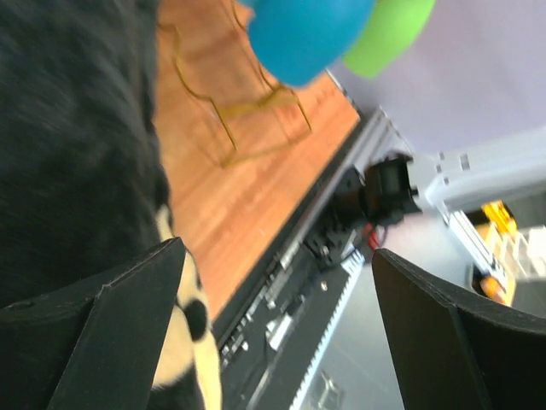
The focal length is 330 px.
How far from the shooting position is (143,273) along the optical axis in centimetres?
10.5

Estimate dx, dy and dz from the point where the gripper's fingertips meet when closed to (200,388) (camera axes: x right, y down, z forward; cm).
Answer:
(-5.3, 10.7, 8.1)

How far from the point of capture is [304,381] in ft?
1.409

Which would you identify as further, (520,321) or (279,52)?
(279,52)

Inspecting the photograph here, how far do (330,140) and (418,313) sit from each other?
1.745 ft

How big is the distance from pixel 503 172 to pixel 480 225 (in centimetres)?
218.6

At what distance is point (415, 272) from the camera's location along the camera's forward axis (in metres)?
0.107

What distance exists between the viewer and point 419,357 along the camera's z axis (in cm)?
9.7

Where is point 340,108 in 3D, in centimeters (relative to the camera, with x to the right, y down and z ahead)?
(12.2, -19.4, 65.2)

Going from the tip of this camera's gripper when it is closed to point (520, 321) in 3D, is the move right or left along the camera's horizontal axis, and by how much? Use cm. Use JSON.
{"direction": "right", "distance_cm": 5.0}

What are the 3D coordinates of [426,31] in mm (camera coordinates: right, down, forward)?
(269, -321, 599)

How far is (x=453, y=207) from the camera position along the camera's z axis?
30.70 inches

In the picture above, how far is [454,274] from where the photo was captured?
737mm

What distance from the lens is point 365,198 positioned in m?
0.487

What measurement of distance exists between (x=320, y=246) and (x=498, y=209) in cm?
215.8

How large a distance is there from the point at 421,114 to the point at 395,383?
52.5 centimetres

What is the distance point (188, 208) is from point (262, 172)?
0.428ft

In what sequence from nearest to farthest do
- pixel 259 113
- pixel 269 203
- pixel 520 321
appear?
pixel 520 321 → pixel 269 203 → pixel 259 113

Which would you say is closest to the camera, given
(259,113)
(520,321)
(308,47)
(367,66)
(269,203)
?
(520,321)

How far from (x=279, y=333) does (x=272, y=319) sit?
2.0 centimetres

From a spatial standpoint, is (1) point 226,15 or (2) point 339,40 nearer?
(2) point 339,40

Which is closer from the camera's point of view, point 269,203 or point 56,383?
point 56,383

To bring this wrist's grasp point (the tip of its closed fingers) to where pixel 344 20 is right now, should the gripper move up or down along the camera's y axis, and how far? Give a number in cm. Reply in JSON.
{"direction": "up", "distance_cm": 16.7}

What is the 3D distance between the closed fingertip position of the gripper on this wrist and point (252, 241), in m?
0.299

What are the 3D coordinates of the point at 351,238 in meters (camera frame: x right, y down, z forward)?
(0.122, 0.051, 0.560)

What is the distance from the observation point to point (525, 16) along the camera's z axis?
518 mm

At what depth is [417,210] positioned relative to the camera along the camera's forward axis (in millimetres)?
443
